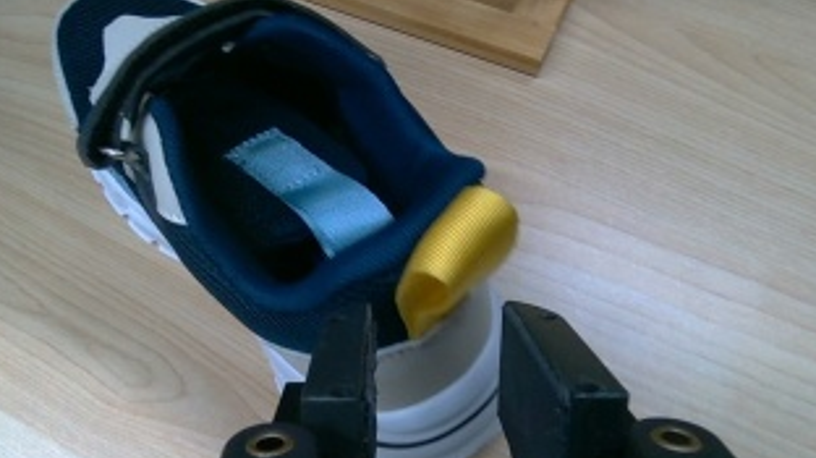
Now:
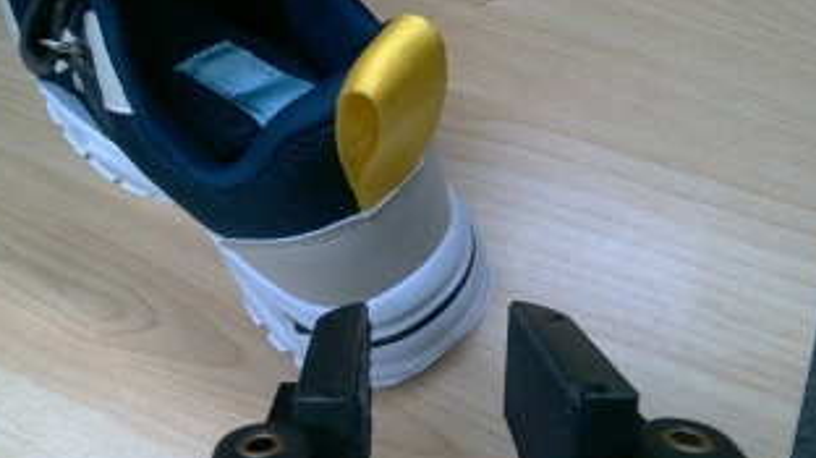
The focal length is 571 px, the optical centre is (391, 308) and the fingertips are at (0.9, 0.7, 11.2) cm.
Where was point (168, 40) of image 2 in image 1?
[217, 124]
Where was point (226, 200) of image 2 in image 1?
[276, 321]
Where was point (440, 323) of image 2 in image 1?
[472, 427]
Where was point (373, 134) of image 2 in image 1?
[434, 296]
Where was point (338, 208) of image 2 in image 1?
[387, 337]
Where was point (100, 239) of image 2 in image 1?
[134, 302]
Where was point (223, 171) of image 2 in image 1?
[276, 293]
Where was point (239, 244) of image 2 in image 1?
[283, 351]
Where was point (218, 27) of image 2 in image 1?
[267, 110]
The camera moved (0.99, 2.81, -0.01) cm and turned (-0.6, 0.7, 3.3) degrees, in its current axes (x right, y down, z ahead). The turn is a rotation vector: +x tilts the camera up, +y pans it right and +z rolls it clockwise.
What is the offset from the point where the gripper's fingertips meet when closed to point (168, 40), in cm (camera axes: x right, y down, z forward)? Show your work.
In image 1: (217, 124)
Lens distortion: small
Corrected for the turn = (217, 124) rotated by (0.6, -0.7, -3.3) degrees = (198, 127)
Shift in y = 127 - 40 = 87 px
Pixels from centre = 127 - 308 = -181 px
Depth = (focal length * move down - pixels from centre * move ahead) / shift = (571 * 2.81 - (-181) * (-0.01)) / 87 = (1604.51 - 1.81) / 87 = 1602.7 / 87 = 18.4 cm
Right of the camera = (x - centre x) * depth / focal length = (168 - 391) * 18.4 / 571 = -7.2 cm
Down from the camera = (y - centre y) * depth / focal length = (40 - 308) * 18.4 / 571 = -8.6 cm
Offset = (right, down, depth) - fingertips = (-7.2, -8.6, 18.4) - (0.9, 0.7, 11.2) = (-8.1, -9.3, 7.2) cm
Would closing now pinch that exact spot? no
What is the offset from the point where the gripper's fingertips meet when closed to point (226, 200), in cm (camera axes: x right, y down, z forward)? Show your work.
In image 1: (276, 321)
Lens distortion: small
Corrected for the turn = (276, 321) rotated by (0.6, -0.7, -3.3) degrees = (270, 322)
Shift in y = 322 - 200 = 122 px
Pixels from centre = 322 - 308 = 14 px
Depth = (focal length * move down - pixels from centre * move ahead) / shift = (571 * 2.81 - 14 * (-0.01)) / 122 = (1604.51 - (-0.14)) / 122 = 1604.65 / 122 = 13.2 cm
Right of the camera = (x - centre x) * depth / focal length = (226 - 391) * 13.2 / 571 = -3.8 cm
Down from the camera = (y - centre y) * depth / focal length = (200 - 308) * 13.2 / 571 = -2.5 cm
Offset = (right, down, depth) - fingertips = (-3.8, -2.5, 13.2) - (0.9, 0.7, 11.2) = (-4.7, -3.2, 2.0) cm
Would closing now pinch that exact spot? no
